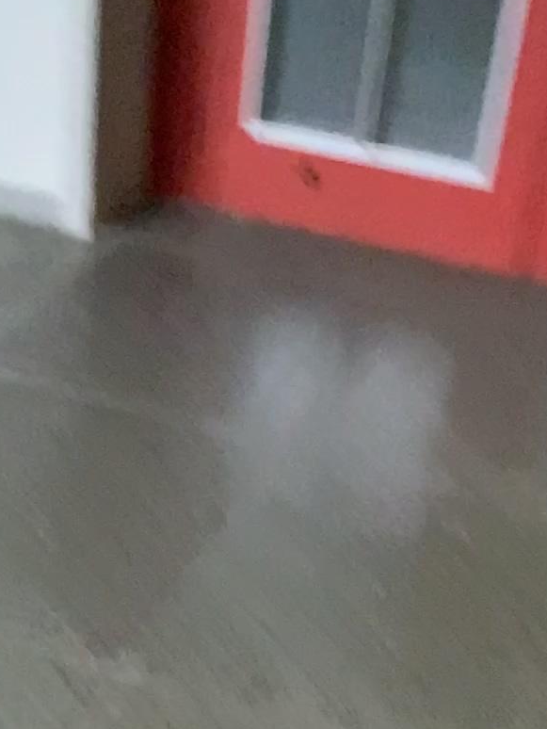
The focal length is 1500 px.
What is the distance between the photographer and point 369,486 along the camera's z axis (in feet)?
8.15

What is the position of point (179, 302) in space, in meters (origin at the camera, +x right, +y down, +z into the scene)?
(-0.19, -0.12, 3.04)

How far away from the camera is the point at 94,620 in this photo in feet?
6.87

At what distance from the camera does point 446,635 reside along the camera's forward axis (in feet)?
7.02

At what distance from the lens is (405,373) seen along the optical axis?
2860mm

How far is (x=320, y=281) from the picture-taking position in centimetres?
318

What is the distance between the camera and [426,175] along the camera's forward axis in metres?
3.29

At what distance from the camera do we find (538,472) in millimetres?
2576

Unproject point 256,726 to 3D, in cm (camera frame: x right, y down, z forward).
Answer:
(-2, 47, 193)

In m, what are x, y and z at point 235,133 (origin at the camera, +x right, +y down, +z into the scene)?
(-0.09, -0.51, 3.41)

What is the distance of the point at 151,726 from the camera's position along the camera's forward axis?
1909 millimetres

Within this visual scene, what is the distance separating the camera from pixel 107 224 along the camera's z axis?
334cm
